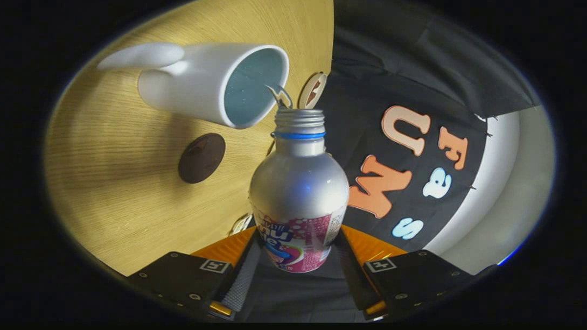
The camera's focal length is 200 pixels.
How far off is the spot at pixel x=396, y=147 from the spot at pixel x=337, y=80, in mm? 471
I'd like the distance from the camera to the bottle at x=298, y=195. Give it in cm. 9.4
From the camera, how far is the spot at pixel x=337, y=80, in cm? 80.4
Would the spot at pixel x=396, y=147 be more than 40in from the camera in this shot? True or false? false
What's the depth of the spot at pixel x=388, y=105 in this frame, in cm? 73.6
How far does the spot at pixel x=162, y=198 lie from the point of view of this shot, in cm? 26.4
